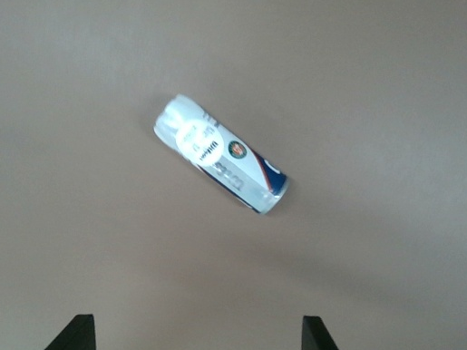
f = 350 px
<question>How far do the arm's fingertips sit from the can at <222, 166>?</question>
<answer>372 millimetres.</answer>
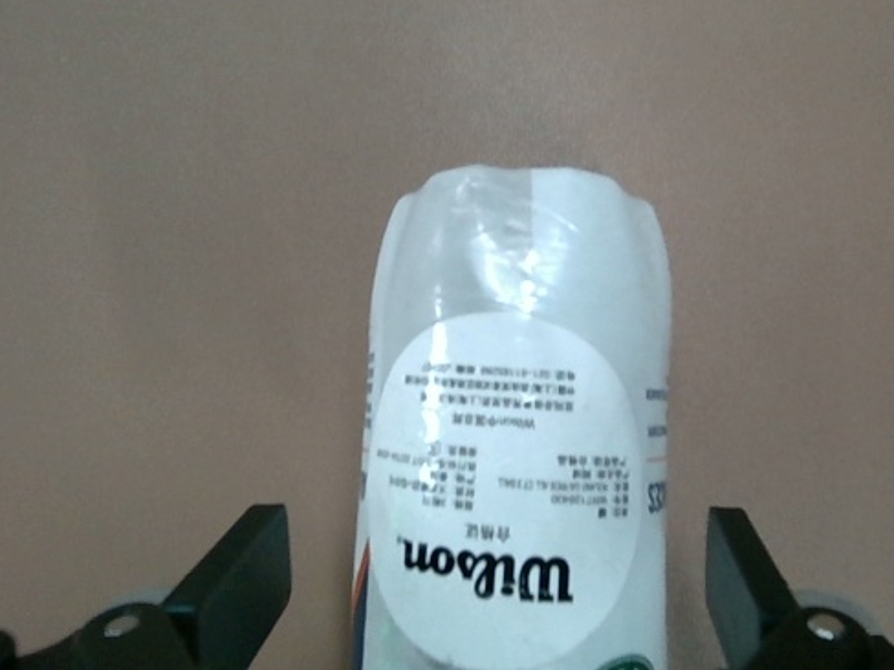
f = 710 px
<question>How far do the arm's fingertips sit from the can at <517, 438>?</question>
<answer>37 millimetres.</answer>
